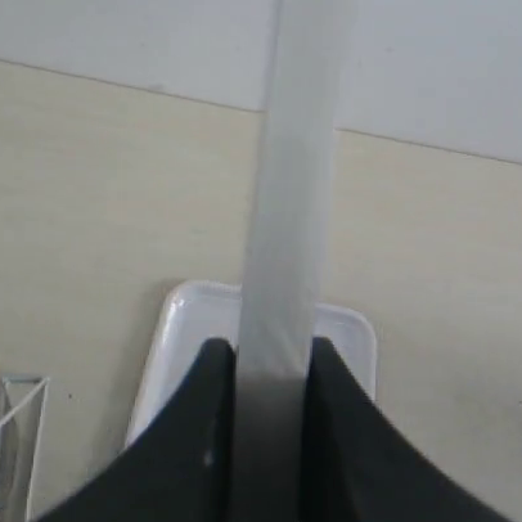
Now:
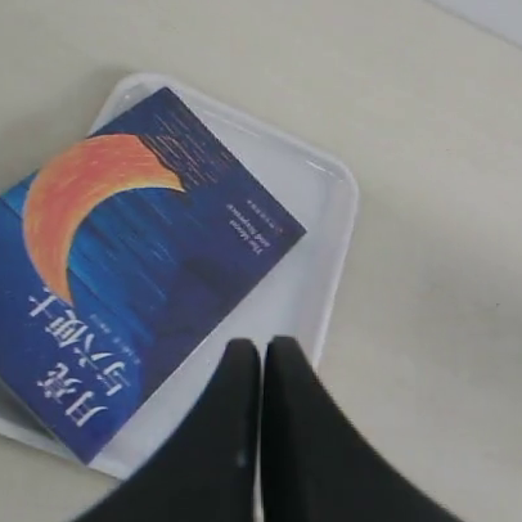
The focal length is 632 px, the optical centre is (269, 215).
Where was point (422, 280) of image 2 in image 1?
[447, 400]
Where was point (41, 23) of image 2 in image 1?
[100, 263]
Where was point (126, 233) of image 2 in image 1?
hidden
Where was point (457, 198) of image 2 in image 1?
[463, 316]
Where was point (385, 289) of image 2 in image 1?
[416, 416]
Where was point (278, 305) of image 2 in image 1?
hidden
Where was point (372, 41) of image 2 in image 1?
[361, 196]
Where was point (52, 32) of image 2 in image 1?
[109, 268]
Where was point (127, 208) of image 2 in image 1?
hidden
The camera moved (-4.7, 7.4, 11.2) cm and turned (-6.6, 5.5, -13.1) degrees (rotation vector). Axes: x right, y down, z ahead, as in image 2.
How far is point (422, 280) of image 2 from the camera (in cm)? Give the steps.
Same point in image 1: (447, 400)
Lens distortion: small
Without the rotation = (447, 400) rotated by (6.6, -5.5, 13.1) degrees = (343, 348)
Parallax in x = 343 − 422 = -79 px
Pixels from centre = 343 − 269 = 74 px
Depth = (focal length × move right − pixels from centre × move ahead) / parallax = (632 × (-4.7) − 74 × 11.2) / (-79) = (-2970.4 − 828.8) / (-79) = -3799.2 / (-79) = 48.1 cm
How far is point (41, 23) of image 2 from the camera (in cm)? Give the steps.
Same point in image 1: (100, 263)
Lens distortion: small
Without the rotation = (100, 263) rotated by (6.6, -5.5, 13.1) degrees = (35, 143)
Parallax in y = 143 − 23 = 120 px
Pixels from centre = 143 − 215 = -72 px
Depth = (focal length × move down − pixels from centre × move ahead) / parallax = (632 × 7.4 − (-72) × 11.2) / 120 = (4676.8 − (-806.4)) / 120 = 5483.2 / 120 = 45.7 cm
